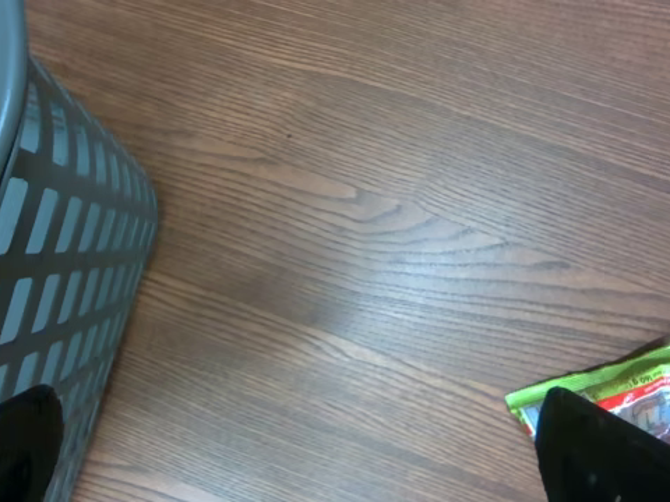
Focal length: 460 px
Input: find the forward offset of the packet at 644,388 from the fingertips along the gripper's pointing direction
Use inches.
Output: around 8.2 inches
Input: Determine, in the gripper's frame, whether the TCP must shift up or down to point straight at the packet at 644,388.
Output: down
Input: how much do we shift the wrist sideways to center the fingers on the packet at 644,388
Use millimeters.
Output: right by 285 millimeters
